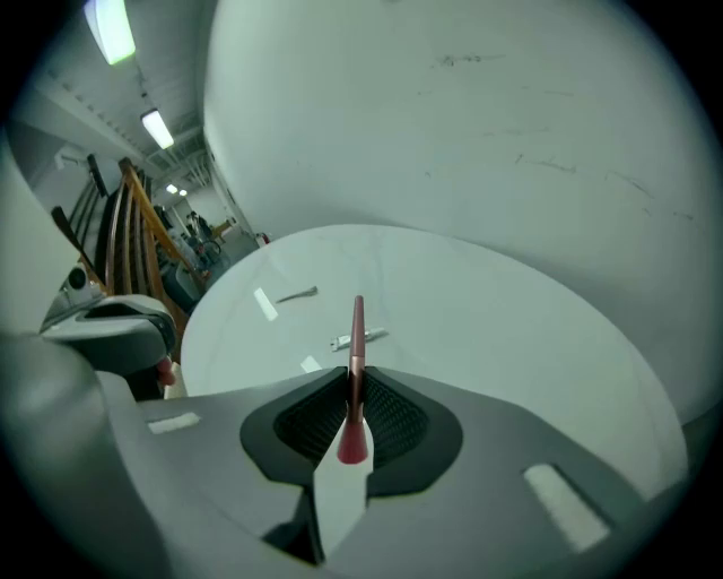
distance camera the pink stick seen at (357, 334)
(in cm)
11.7 cm
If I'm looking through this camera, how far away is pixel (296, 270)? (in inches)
14.4 in
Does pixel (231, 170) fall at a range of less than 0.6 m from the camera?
no
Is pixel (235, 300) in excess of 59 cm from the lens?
no
